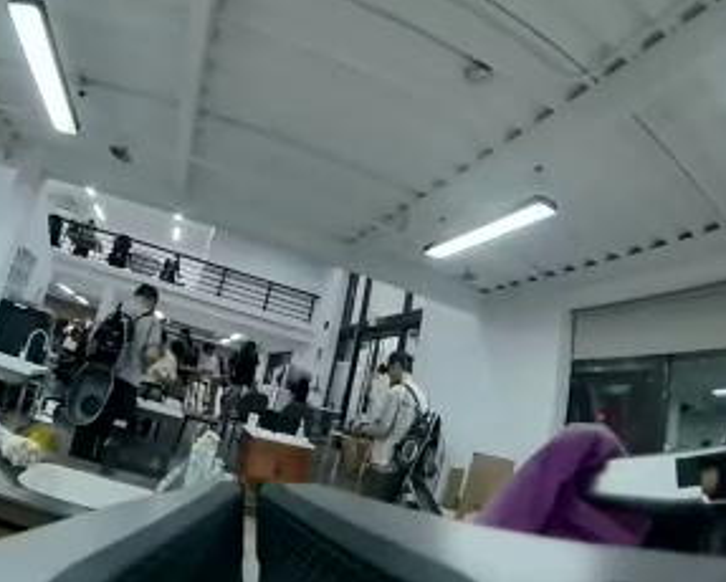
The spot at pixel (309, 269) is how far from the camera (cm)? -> 506.3
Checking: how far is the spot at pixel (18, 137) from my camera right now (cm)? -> 256.4
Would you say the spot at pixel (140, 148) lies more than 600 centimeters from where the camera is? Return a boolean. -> false
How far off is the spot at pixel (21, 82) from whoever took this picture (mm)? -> 1901
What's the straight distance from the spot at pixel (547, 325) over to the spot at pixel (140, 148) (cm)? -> 442.0
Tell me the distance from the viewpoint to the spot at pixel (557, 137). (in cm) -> 225.9
